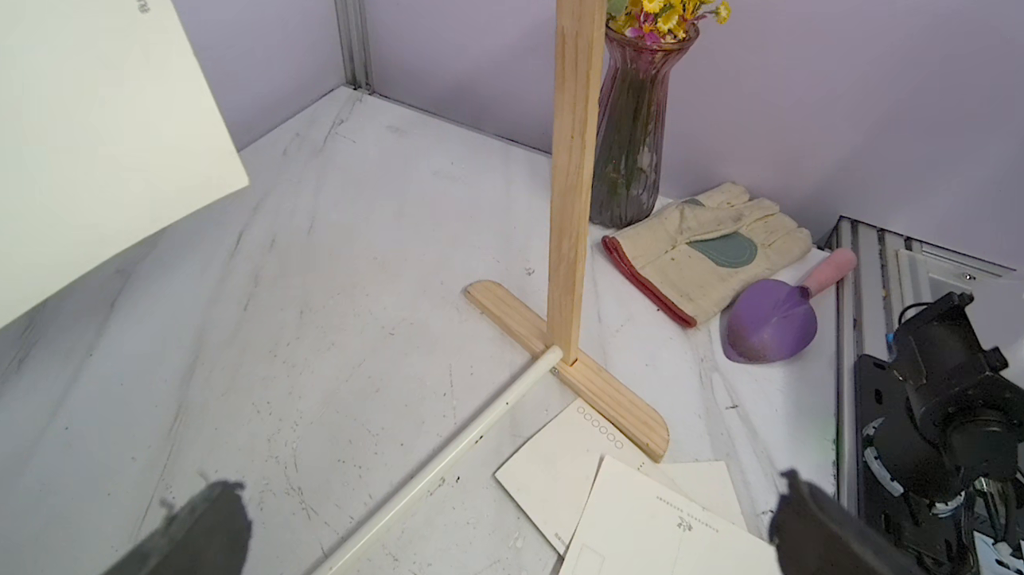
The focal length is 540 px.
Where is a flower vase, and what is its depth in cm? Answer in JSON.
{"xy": [635, 88], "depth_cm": 54.4}
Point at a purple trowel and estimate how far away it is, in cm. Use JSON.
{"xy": [767, 320], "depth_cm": 51.4}
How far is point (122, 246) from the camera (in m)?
0.166
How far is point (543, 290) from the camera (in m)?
0.550
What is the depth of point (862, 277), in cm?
60.0
